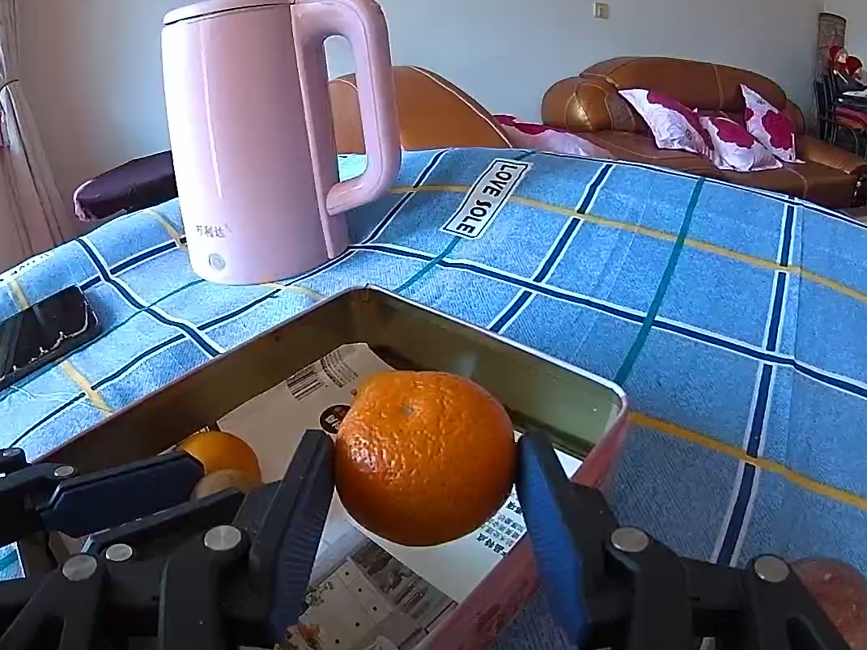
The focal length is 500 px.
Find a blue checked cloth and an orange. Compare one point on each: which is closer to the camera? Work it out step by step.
Blue checked cloth: at (830, 393), depth ≈ 19.8 cm
Orange: at (426, 444), depth ≈ 10.8 cm
Compare the depths: 10.8 < 19.8
Closer: orange
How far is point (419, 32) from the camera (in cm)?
203.5
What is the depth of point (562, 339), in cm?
26.9
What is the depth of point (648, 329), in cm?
26.4
